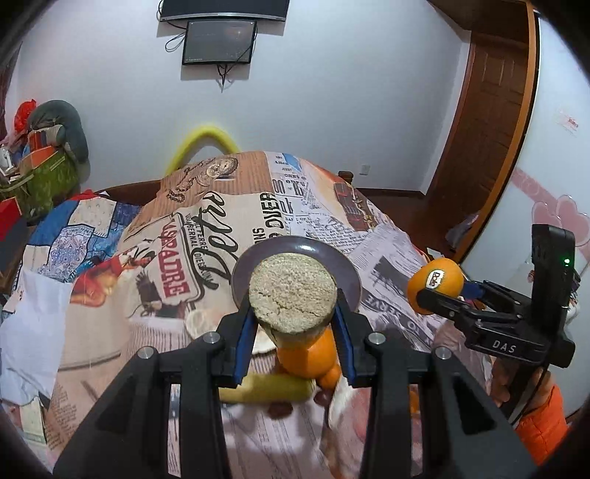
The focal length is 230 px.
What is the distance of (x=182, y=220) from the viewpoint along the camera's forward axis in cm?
46.0

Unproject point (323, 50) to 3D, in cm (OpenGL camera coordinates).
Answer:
(18.4, 121.0, -108.3)

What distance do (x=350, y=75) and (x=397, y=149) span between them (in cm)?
83.1

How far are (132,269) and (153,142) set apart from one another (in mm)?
1240

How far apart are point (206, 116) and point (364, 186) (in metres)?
1.430

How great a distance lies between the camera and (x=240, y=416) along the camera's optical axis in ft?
0.580

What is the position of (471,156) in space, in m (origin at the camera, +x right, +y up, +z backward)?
(1.608, 0.750, -1.514)

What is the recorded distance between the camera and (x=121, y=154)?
42.65 inches

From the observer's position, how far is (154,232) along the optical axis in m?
0.435

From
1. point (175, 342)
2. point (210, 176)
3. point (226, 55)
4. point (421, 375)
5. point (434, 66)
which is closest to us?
point (421, 375)

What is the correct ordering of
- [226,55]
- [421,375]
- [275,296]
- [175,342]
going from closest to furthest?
[421,375] < [275,296] < [175,342] < [226,55]

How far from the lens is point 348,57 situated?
1.145m

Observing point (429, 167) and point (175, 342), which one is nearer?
point (175, 342)

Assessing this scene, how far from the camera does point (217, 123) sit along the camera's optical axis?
4.043 feet

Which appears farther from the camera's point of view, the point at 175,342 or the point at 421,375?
the point at 175,342

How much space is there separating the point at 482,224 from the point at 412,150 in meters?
1.111

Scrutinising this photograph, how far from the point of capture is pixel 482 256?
103.9 centimetres

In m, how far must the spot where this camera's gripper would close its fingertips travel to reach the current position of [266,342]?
0.146

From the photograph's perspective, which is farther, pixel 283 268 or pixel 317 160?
pixel 317 160

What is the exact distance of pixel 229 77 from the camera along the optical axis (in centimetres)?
106.1

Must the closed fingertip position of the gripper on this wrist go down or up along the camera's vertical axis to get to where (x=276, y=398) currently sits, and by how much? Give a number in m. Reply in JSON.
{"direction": "down", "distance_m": 0.131}

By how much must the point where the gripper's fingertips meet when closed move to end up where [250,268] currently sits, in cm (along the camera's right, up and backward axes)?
(-7.0, -1.2, -21.6)

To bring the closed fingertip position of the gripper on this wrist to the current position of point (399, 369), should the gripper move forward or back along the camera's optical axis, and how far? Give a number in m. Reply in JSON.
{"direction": "back", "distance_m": 0.070}

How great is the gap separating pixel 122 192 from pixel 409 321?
39.95 inches

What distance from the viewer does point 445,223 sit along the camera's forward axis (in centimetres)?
190.3

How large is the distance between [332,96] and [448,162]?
1362 millimetres

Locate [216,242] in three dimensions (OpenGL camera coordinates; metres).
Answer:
(-0.149, -0.008, -0.410)
